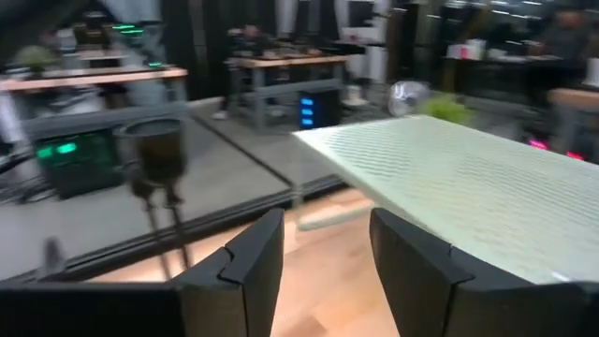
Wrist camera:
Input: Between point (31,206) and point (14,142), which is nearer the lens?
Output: point (31,206)
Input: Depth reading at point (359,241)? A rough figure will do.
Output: approx. 0.5 metres
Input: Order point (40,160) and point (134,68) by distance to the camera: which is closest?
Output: point (40,160)
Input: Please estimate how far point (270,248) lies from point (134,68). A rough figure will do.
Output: approx. 3.0 metres
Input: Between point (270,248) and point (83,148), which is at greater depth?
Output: point (83,148)
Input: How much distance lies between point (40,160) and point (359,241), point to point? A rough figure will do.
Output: approx. 2.4 metres
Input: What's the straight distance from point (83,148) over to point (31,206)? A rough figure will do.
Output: approx. 0.5 metres
